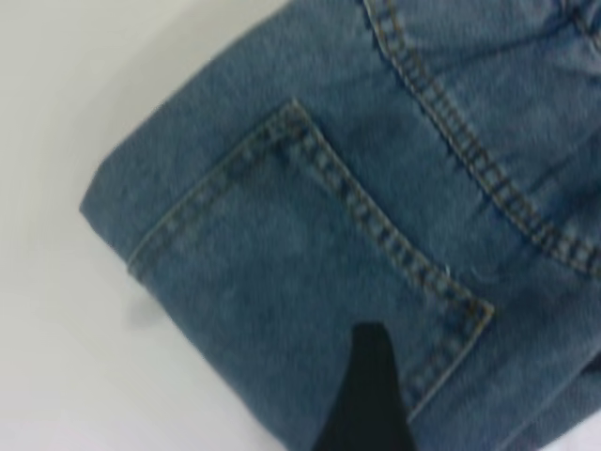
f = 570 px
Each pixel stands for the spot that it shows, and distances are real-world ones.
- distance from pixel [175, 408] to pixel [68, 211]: 10.5 cm
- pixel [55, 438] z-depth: 26.7 cm
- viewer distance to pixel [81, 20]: 28.4 cm
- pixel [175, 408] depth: 26.9 cm
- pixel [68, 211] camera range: 27.5 cm
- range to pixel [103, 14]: 28.4 cm
